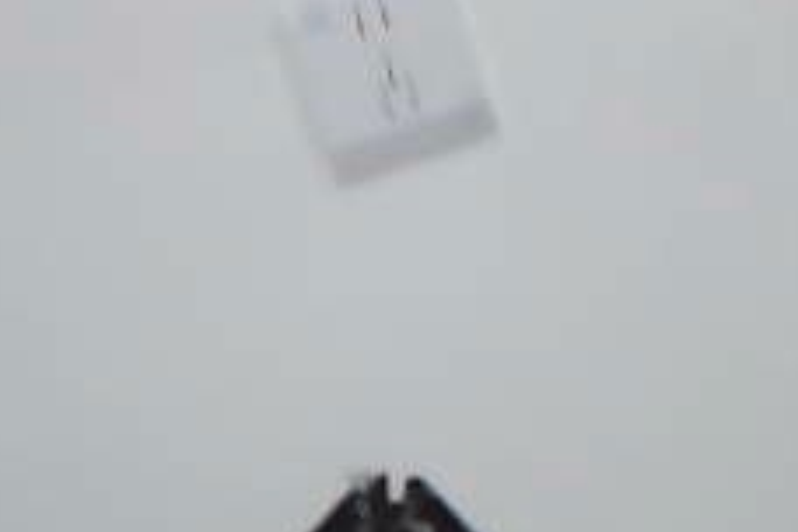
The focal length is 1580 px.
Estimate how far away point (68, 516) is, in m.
0.75
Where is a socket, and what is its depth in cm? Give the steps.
Position in the image: (386, 64)
Endpoints: (296, 100), (471, 39)
Size in pixels = sqrt((471 - 296)^2 + (100 - 39)^2) = 185 px
True size: about 8.7 cm
Depth = focal length * true size / size in pixels = 1580 * 8.7 / 185 = 74.3 cm
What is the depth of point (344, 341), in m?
0.75
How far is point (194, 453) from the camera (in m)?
0.75
